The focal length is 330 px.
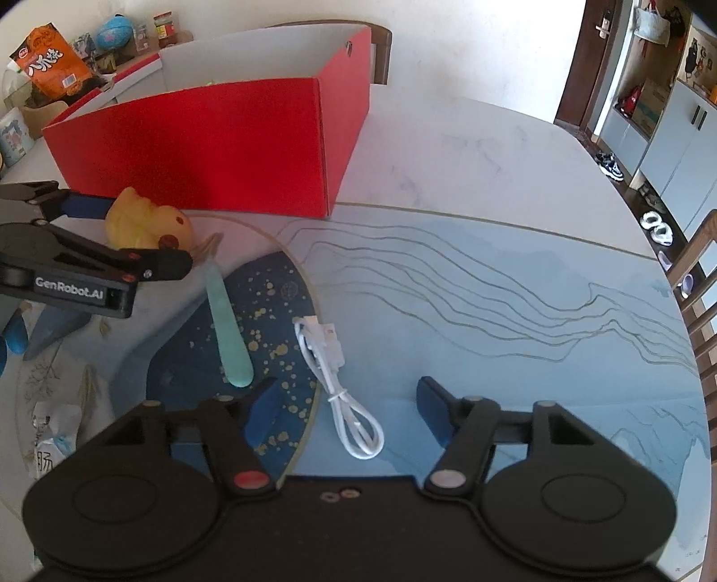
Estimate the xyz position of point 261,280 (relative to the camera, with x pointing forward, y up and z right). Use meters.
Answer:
(0.206, 0.016, -0.057)

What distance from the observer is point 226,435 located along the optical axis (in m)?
0.071

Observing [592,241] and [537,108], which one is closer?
[592,241]

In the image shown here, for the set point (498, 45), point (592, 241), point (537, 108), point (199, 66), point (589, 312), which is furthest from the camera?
point (537, 108)

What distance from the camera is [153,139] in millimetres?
185

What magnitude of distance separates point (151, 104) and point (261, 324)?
0.540ft

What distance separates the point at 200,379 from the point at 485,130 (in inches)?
15.19

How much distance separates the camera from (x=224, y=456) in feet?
0.205

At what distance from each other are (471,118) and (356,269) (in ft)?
0.966

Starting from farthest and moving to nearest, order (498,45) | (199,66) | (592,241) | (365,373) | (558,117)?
1. (558,117)
2. (498,45)
3. (199,66)
4. (592,241)
5. (365,373)

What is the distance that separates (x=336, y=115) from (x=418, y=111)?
0.210 m

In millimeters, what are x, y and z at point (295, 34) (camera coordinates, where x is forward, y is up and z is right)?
(272, 298, -62)

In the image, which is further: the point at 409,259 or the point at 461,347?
the point at 409,259

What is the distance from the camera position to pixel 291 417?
0.158 m

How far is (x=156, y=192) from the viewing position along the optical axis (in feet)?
0.766

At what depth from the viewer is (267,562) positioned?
0.037 metres

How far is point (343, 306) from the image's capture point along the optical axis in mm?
195

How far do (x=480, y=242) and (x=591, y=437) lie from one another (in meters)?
0.186

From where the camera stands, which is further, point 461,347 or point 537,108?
point 537,108

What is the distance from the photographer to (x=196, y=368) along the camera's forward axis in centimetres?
17.2

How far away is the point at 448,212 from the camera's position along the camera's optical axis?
24.5 centimetres

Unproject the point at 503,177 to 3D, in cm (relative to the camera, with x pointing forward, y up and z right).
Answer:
(27.9, 12.3, 14.5)

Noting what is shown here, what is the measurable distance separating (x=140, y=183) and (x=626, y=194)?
8.481ft
